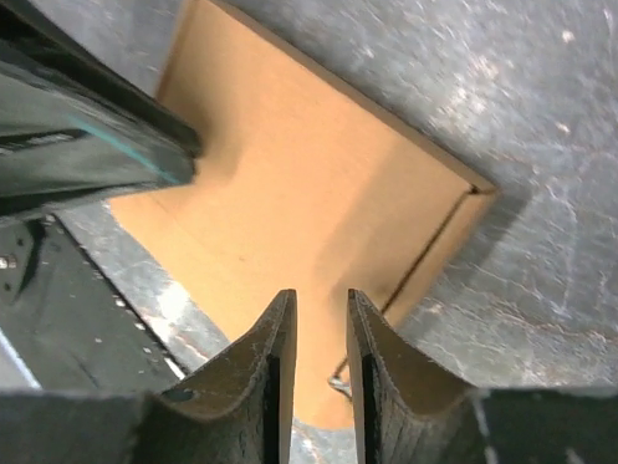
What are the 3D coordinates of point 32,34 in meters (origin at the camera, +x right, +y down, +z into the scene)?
(-0.088, -0.063, 0.159)

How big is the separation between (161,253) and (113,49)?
11.3 centimetres

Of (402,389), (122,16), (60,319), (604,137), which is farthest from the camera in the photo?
(60,319)

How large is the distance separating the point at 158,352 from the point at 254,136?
5.86 inches

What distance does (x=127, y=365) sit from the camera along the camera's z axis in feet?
0.924

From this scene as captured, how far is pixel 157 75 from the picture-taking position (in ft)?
0.768

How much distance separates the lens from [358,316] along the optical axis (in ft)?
0.396

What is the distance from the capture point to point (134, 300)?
0.886 feet

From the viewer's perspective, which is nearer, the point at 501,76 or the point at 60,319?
the point at 501,76

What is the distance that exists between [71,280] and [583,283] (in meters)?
0.276

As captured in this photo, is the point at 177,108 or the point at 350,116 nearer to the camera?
the point at 350,116

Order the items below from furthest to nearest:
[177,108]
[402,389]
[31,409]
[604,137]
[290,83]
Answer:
1. [177,108]
2. [290,83]
3. [604,137]
4. [402,389]
5. [31,409]

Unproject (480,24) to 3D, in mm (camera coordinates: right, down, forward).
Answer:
(54, -65, 152)

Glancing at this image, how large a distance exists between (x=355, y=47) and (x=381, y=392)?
13.6 cm

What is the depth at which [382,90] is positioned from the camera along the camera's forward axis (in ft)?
0.568

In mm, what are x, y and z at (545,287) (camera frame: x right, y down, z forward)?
(76, 18, 152)

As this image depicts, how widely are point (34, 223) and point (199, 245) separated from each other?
6.59 inches

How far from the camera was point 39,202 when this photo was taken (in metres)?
0.169

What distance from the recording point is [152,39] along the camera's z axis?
0.763 ft

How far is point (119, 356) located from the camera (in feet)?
0.931

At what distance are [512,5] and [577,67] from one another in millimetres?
27

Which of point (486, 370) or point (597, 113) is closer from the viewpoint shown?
point (597, 113)

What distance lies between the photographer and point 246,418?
63 mm
